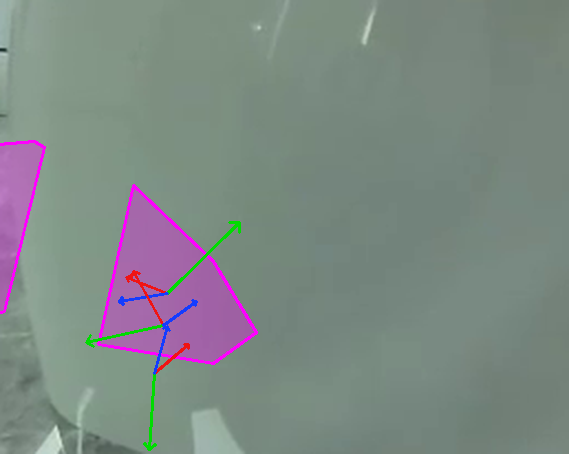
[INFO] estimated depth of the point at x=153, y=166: 21.5 centimetres
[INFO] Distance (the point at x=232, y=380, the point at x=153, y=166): 17.9 centimetres
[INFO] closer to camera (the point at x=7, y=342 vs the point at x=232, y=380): The point at x=232, y=380
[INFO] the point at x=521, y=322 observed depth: 22.5 centimetres
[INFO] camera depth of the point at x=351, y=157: 21.0 centimetres
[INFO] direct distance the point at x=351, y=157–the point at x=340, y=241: 5.4 centimetres
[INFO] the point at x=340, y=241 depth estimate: 22.3 centimetres
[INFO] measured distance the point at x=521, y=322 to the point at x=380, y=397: 12.8 centimetres
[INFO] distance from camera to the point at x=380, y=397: 24.5 centimetres
